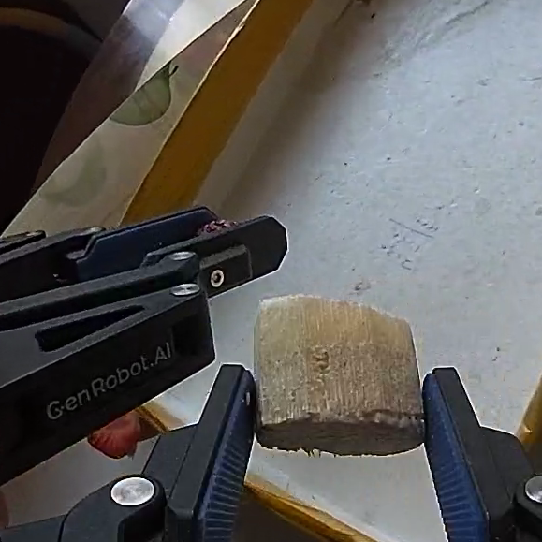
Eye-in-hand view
The breadth of the pale cut chunk at [337, 368] is about 34mm.
The tray at [436, 89] sits 260mm from the camera.
